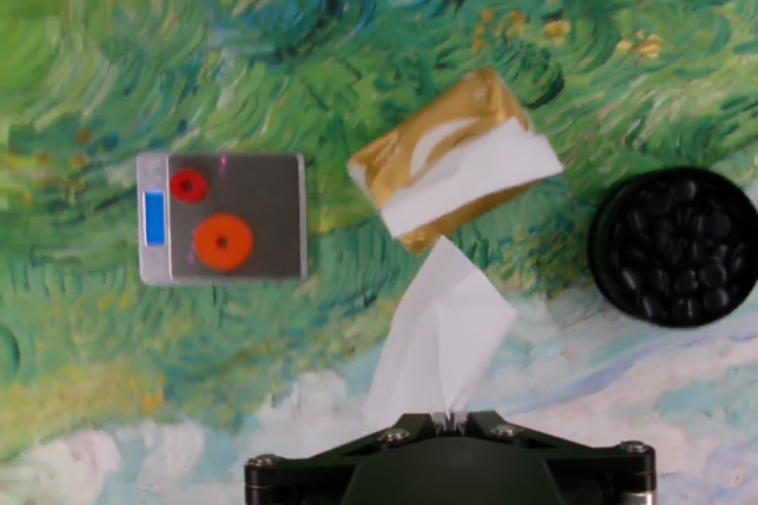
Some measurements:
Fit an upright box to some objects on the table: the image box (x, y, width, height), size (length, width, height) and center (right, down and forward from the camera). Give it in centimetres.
- silver digital scale: [136, 153, 171, 133]; [12.9, 10.3, 2.3]; [-12.3, -2.7, 52.5] cm

